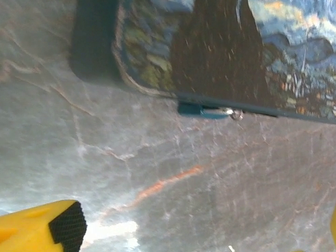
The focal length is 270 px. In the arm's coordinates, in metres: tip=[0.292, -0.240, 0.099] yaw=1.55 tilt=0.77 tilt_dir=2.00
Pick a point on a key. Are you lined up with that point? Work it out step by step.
Key: pixel (196, 110)
Spot straight below the gripper: (110, 157)
Offset right in the image ≈ 0.047 m
Offset up in the image ≈ 0.026 m
Image right, in the arm's axes = (cos(yaw), sin(yaw)) = (cos(1.55), sin(1.55)) = (0.021, 1.000)
Image up, in the arm's axes = (-sin(yaw), cos(yaw)) = (-1.000, 0.021)
Move = offset right × image right + offset up × image up = 0.047 × (0.021, 1.000) + 0.026 × (-1.000, 0.021) = (-0.025, 0.048) m
Goal = tip + move = (0.292, -0.240) + (-0.025, 0.048) = (0.267, -0.192) m
Length of the move = √((-0.025)² + 0.048²) = 0.054 m
Lined up (within 0.02 m)? 0.054 ≥ 0.02, so no
